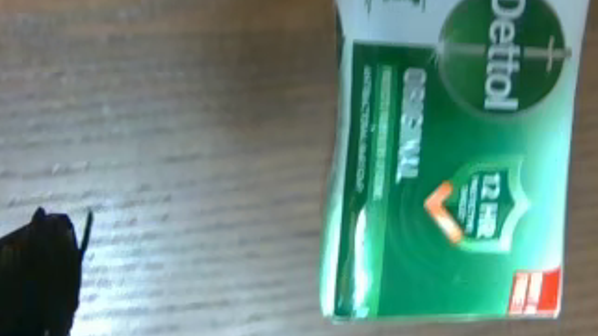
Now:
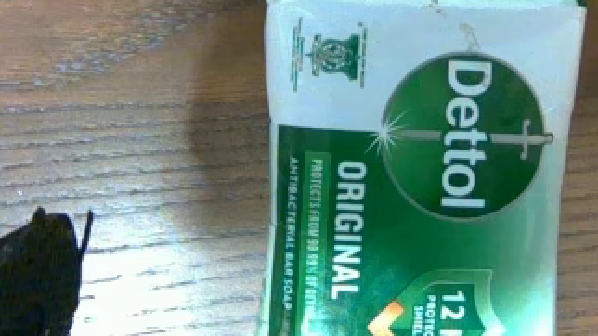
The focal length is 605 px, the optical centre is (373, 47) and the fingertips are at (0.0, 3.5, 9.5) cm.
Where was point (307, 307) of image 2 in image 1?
[375, 190]
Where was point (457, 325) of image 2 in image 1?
[494, 202]
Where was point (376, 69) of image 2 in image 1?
out of view
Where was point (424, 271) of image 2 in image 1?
[469, 158]
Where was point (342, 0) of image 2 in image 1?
out of view
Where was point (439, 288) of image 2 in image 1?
[481, 172]
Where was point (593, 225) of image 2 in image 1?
[591, 136]
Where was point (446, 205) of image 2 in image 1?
[488, 105]
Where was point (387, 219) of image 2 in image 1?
[441, 117]
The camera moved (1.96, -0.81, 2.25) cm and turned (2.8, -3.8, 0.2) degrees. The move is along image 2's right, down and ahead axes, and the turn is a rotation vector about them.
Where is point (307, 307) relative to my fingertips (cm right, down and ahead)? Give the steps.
Same point in image 1: (375, 190)
Lens distortion: small
Corrected for the turn = (375, 190) rotated by (-2.8, 3.8, -0.2) degrees = (416, 222)
Disparity in x = 416 − 307 = 109 px
Pixels from centre = 416 − 373 = 43 px
Depth = (focal length × move right − pixels from centre × move ahead) / disparity = (605 × 1.96 − 43 × 2.25) / 109 = (1185.8 − 96.75) / 109 = 1089.05 / 109 = 10.0 cm
Right of the camera = (x − centre x) × depth / focal length = (307 − 373) × 10.0 / 605 = -1.1 cm
Down from the camera = (y − centre y) × depth / focal length = (307 − 47) × 10.0 / 605 = 4.3 cm
From the fingertips = (right, down, depth) − fingertips = (-1.1, 4.3, 10.0) − (0.0, 3.5, 9.5) = (-1.1, 0.8, 0.5) cm
Between the fingers? yes
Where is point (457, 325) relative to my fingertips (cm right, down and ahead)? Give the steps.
Same point in image 1: (494, 202)
Lens distortion: small
Corrected for the turn = (494, 202) rotated by (-2.8, 3.8, -0.2) degrees = (539, 236)
Disparity in y = 236 − 325 = -89 px
Pixels from centre = 236 − 47 = 189 px
Depth = (focal length × move down − pixels from centre × move ahead) / disparity = (605 × (-0.81) − 189 × 2.25) / (-89) = (-490.05 − 425.25) / (-89) = -915.3 / (-89) = 10.3 cm
Right of the camera = (x − centre x) × depth / focal length = (457 − 373) × 10.3 / 605 = 1.4 cm
Down from the camera = (y − centre y) × depth / focal length = (325 − 47) × 10.3 / 605 = 4.7 cm
From the fingertips = (right, down, depth) − fingertips = (1.4, 4.7, 10.3) − (0.0, 3.5, 9.5) = (1.4, 1.2, 0.8) cm
Between the fingers? maybe
